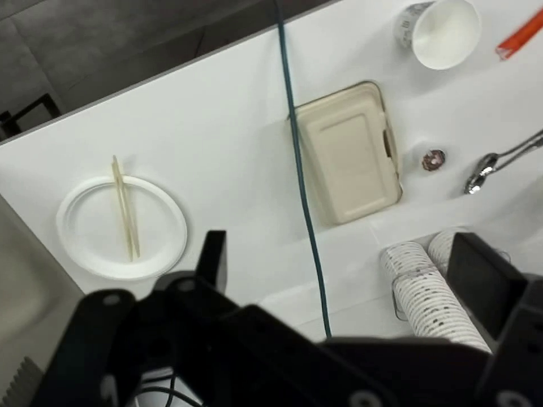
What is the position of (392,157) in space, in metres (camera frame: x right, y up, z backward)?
(0.195, 0.074, -0.676)

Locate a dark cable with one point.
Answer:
[301,182]

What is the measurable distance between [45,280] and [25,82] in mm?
964

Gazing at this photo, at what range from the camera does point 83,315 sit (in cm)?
10.0

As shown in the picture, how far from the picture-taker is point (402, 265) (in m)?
0.78

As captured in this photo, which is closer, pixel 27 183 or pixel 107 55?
pixel 27 183

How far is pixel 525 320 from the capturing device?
0.314 ft

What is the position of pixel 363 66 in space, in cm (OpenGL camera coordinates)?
(14.4, 21.6, -65.8)

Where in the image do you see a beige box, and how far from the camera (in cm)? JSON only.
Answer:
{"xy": [349, 159], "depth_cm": 65.4}

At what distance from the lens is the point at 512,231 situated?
859 mm

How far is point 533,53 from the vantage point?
67.8 cm

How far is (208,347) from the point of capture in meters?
0.10

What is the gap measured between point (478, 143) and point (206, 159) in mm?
482

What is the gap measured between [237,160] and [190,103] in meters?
0.12

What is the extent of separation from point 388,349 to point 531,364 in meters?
0.03

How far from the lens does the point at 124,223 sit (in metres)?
0.74

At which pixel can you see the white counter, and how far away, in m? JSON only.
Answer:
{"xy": [234, 152], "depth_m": 0.707}

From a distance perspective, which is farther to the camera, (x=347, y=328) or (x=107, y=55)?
(x=107, y=55)

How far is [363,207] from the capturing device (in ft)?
2.31

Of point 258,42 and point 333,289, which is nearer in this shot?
point 258,42
